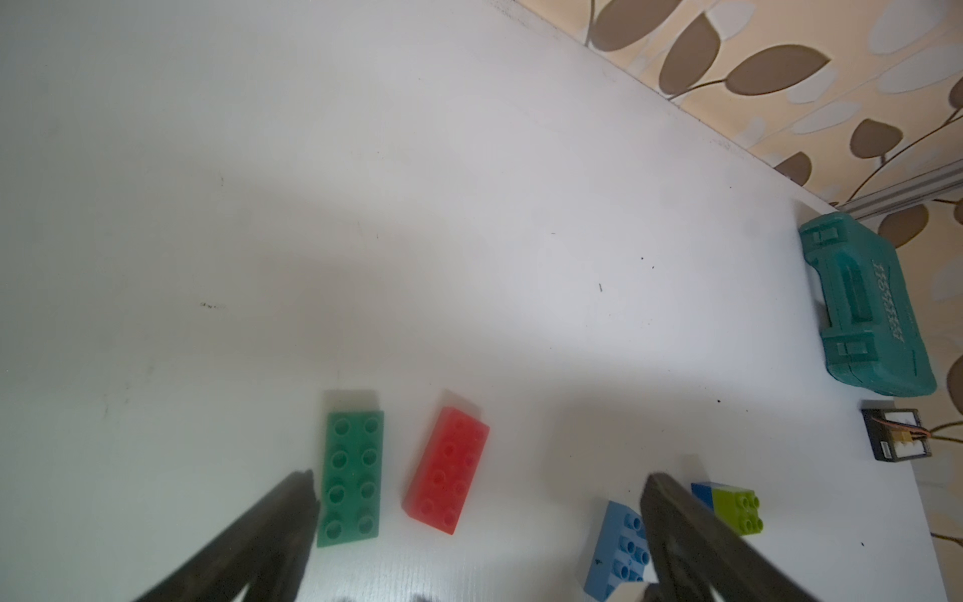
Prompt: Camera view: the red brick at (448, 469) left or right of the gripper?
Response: That's left.

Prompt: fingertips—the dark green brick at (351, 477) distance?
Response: Around 12.6 centimetres to the dark green brick at (351, 477).

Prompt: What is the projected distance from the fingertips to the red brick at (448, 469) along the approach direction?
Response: Around 8.0 centimetres forward.

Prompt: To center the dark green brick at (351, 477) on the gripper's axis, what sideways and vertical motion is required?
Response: To line the gripper up with the dark green brick at (351, 477) in its own frame, it should move 7.2 centimetres left and 8.1 centimetres down.

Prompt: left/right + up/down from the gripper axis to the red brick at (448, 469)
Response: To line the gripper up with the red brick at (448, 469) in its own frame, it should move 2.0 centimetres left and 9.6 centimetres down.

